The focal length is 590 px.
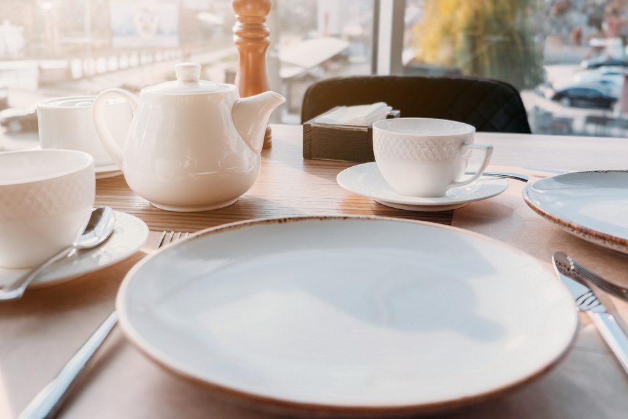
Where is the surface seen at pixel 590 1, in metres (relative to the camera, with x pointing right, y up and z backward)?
(1.00, 0.75, -2.11)

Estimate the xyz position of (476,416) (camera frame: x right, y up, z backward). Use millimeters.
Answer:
(82, -105, -300)

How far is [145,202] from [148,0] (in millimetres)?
1556

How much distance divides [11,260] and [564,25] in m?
2.16

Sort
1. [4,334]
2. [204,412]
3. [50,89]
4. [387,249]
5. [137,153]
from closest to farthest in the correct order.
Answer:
1. [204,412]
2. [4,334]
3. [387,249]
4. [137,153]
5. [50,89]

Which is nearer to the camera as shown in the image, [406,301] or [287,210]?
[406,301]

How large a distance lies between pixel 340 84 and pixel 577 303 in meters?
0.98

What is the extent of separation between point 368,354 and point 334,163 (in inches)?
21.1

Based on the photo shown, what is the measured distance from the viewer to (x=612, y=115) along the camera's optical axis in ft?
7.34

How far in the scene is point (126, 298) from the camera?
336mm

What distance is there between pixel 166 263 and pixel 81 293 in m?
0.09

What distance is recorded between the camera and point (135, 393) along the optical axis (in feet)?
1.05

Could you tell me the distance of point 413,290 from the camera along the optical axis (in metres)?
0.40

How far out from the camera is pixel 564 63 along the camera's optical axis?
2.18 metres

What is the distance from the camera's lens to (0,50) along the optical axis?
191cm

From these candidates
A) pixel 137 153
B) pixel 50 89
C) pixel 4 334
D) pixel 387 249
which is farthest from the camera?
pixel 50 89

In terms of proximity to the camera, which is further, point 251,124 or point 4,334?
point 251,124

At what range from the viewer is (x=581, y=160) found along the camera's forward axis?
35.4 inches

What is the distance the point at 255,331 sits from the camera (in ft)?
1.15

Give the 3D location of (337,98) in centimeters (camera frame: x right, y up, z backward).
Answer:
(5, 25, -132)

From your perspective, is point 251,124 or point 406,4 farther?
point 406,4

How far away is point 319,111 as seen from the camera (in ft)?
4.39

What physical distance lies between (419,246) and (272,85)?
1.82 metres
